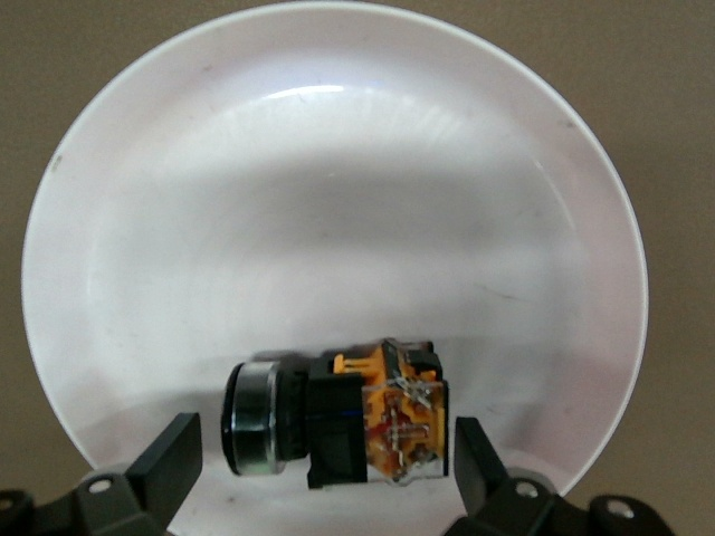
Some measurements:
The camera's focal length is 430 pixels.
Prompt: whats closer to the camera pixel (503, 80) or the plate at (336, 168)
Response: Pixel (503, 80).

Prompt: Measure the straight-line distance from pixel (72, 168) to the plate at (336, 168). Answer in centimeters.
Response: Approximately 7.4cm.

Prompt: Tell me if the switch at (341, 421) is beyond 17cm from the camera. Answer yes or no.
Response: No.

Prompt: How much distance separates the camera from pixel (72, 168) in centimeters?
Response: Approximately 11.9cm.

Prompt: what is distance of pixel (76, 82) to the camera
Answer in centimeters.
Response: Approximately 12.9cm.

Prompt: How far away from the viewer does pixel (522, 120) sit in centimeters?
Response: Approximately 11.7cm.

